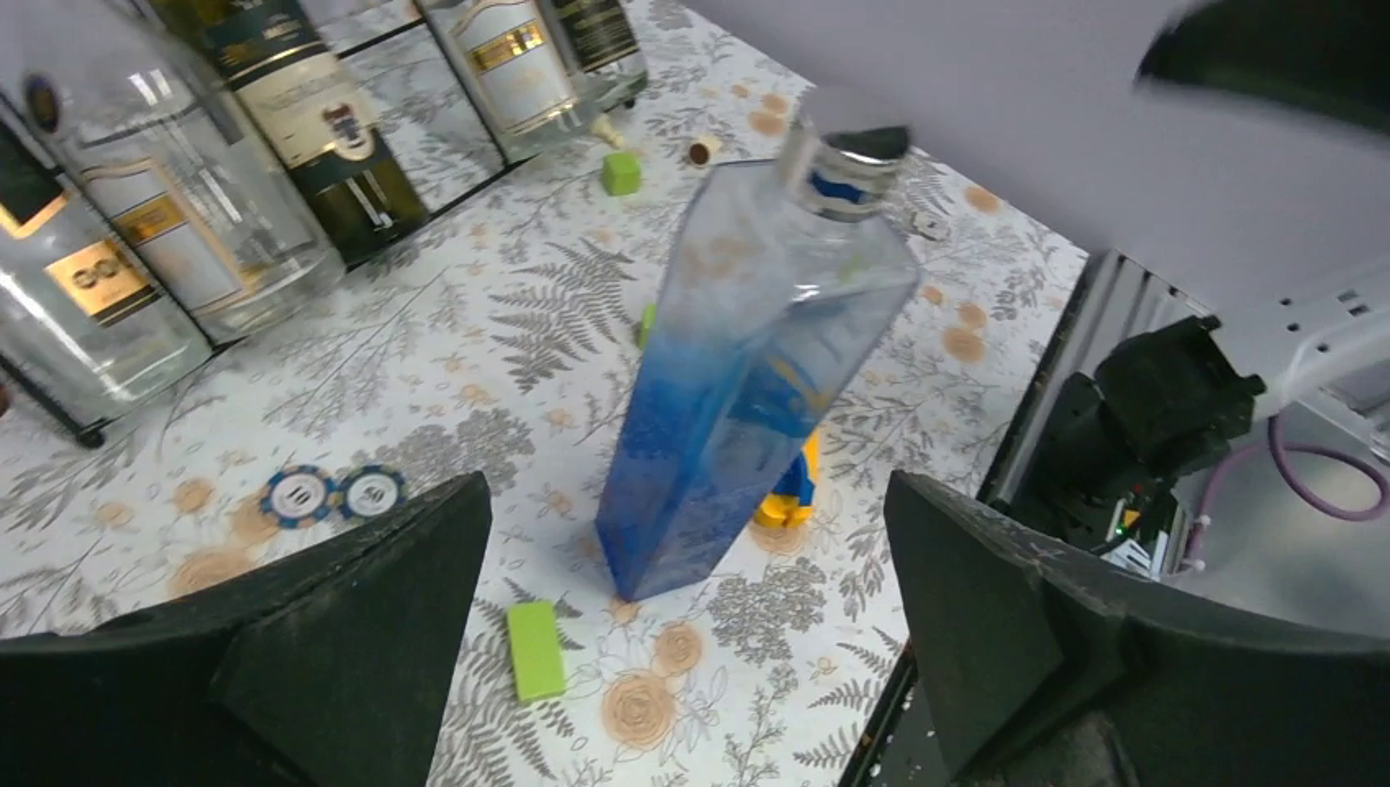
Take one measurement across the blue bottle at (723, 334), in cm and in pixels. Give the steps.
Real size ≈ 7.7 cm
Endpoints: (659, 294), (832, 404)
Size in the image = √((832 - 659)² + (404 - 294)²) = 205 px
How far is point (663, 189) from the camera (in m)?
0.628
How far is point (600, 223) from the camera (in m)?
0.586
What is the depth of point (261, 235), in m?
0.401
